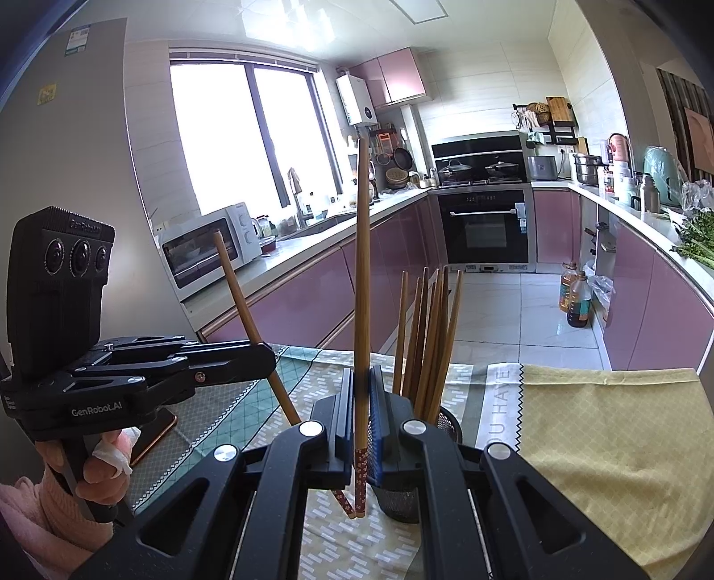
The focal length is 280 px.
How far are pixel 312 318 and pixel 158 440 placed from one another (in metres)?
0.74

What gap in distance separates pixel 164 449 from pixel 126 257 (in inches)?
15.24

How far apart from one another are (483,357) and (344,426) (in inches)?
59.09

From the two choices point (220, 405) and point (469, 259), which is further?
point (469, 259)

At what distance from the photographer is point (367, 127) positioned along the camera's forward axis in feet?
7.43

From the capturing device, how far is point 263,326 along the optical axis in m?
0.85

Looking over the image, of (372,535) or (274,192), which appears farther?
(274,192)

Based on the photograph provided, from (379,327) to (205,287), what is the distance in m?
0.93

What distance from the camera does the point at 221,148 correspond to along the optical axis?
1.28 metres

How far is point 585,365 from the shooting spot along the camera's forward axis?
3.425 feet

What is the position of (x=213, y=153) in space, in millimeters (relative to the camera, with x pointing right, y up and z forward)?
(-843, 902, 1238)

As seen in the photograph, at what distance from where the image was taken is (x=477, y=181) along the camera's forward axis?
2035 mm

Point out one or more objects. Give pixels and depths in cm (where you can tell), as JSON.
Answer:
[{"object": "phone-like slab", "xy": [154, 431], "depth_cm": 37.3}, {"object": "mesh holder", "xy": [449, 424]}]

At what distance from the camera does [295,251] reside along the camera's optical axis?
3.288ft

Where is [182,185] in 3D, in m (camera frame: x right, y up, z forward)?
(-0.849, 0.595, 1.023)

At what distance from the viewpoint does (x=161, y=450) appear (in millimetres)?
336

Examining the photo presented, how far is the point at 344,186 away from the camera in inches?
89.40

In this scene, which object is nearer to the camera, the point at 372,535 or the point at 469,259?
the point at 372,535
